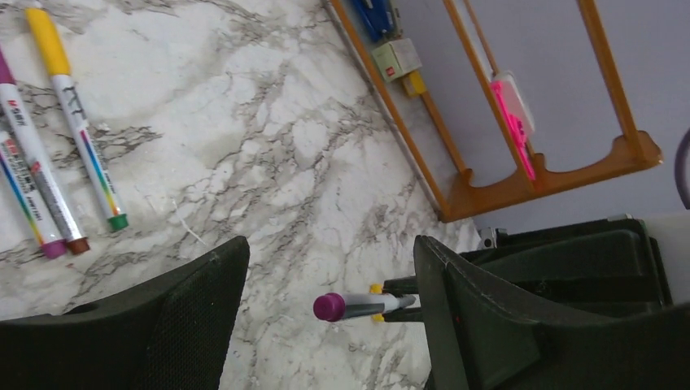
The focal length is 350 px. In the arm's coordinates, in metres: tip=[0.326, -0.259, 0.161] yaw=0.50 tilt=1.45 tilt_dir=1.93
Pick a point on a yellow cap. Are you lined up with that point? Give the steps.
Yellow cap: at (44, 32)
Spot straight below the gripper: (165, 298)
Gap right in the picture: about -0.116 m
Gap up in the picture: about 0.135 m
Picture right, in the arm's axes = (cos(yaw), sin(yaw)) = (cos(0.50), sin(0.50)) = (0.878, 0.479)
Picture up, in the arm's axes = (-sin(yaw), cos(yaw)) = (-0.479, 0.878)
Move = gap right * picture right + gap up * picture up = -0.116 * (0.878, 0.479) + 0.135 * (-0.479, 0.878) = (-0.167, 0.063) m
Goal = tip + move = (0.326, -0.259) + (-0.167, 0.063) = (0.159, -0.196) m
Distance to move = sqrt((-0.167)^2 + 0.063^2) = 0.178 m
Lined up (within 0.02 m)? 0.178 >= 0.02, so no
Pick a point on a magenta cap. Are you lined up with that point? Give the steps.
Magenta cap: at (329, 304)
Spot straight below the gripper: (165, 298)
Gap right in the picture: about -0.005 m (as if seen from straight overhead; perspective puts the point's pixel right of the landing spot)
Gap up in the picture: about -0.027 m
Picture right, in the arm's axes = (cos(yaw), sin(yaw)) = (cos(0.50), sin(0.50)) = (0.878, 0.479)
Picture up, in the arm's axes = (-sin(yaw), cos(yaw)) = (-0.479, 0.878)
Move = gap right * picture right + gap up * picture up = -0.005 * (0.878, 0.479) + (-0.027) * (-0.479, 0.878) = (0.009, -0.026) m
Goal = tip + move = (0.326, -0.259) + (0.009, -0.026) = (0.335, -0.285) m
Distance to move = sqrt(0.009^2 + (-0.026)^2) = 0.028 m
Lined up (within 0.02 m)? 0.028 >= 0.02, so no
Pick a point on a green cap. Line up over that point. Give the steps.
Green cap: at (118, 221)
Spot straight below the gripper: (165, 298)
Gap right in the picture: about -0.044 m
Gap up in the picture: about 0.037 m
Picture right, in the arm's axes = (cos(yaw), sin(yaw)) = (cos(0.50), sin(0.50)) = (0.878, 0.479)
Picture up, in the arm's axes = (-sin(yaw), cos(yaw)) = (-0.479, 0.878)
Move = gap right * picture right + gap up * picture up = -0.044 * (0.878, 0.479) + 0.037 * (-0.479, 0.878) = (-0.056, 0.011) m
Goal = tip + move = (0.326, -0.259) + (-0.056, 0.011) = (0.270, -0.248) m
Distance to move = sqrt((-0.056)^2 + 0.011^2) = 0.057 m
Lined up before the move (within 0.02 m)? 0.057 >= 0.02, so no
